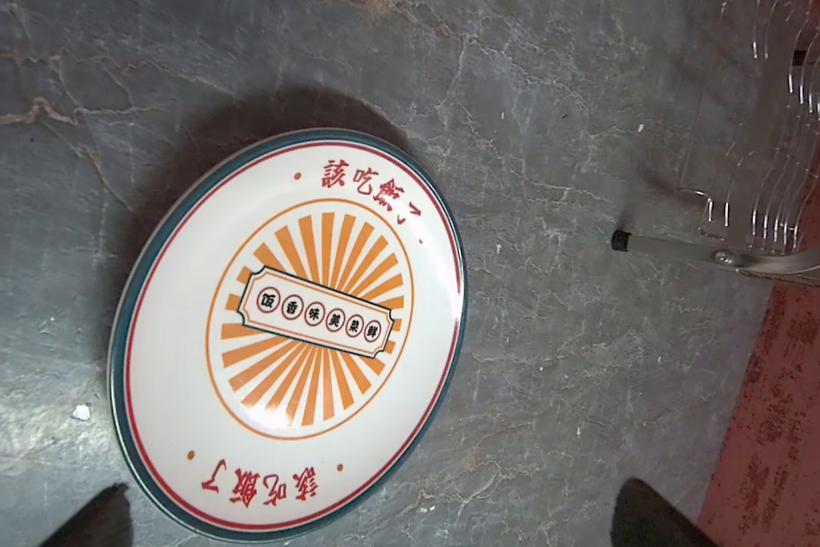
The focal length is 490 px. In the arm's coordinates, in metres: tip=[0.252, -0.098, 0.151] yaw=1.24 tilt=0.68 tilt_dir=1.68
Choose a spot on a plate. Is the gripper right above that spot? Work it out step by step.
Plate: pixel (288, 326)
Where the gripper would land: (185, 310)
Error right in the image ≈ 0.047 m
Error up in the image ≈ -0.019 m
Image right, in the arm's axes = (cos(yaw), sin(yaw)) = (cos(1.24), sin(1.24)) = (0.325, 0.946)
Image up, in the arm's axes = (-sin(yaw), cos(yaw)) = (-0.946, 0.325)
Move = error right × image right + error up × image up = 0.047 × (0.325, 0.946) + (-0.019) × (-0.946, 0.325) = (0.033, 0.038) m
Goal = tip + move = (0.252, -0.098) + (0.033, 0.038) = (0.285, -0.060) m
Length of the move = √(0.033² + 0.038²) = 0.050 m
Lined up (within 0.02 m)? 0.050 ≥ 0.02, so no
